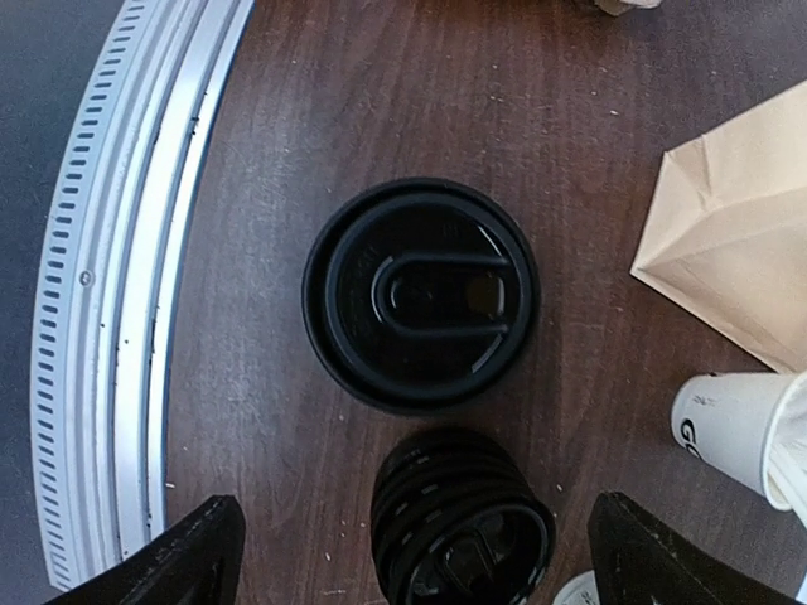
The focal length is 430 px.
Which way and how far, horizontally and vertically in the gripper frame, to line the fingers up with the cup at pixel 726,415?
Aligning the claw with the cup at pixel 726,415 in the gripper's frame takes 20.1 cm to the right and 6.7 cm down.
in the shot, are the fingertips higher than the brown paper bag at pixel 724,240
No.
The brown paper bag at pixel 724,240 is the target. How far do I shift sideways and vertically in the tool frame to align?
Go 16.7 cm to the right and 4.2 cm up.
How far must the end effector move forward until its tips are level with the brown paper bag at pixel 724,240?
Roughly 12.1 cm ahead of the tips.
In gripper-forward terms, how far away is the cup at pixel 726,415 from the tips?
Around 10.5 cm to go.
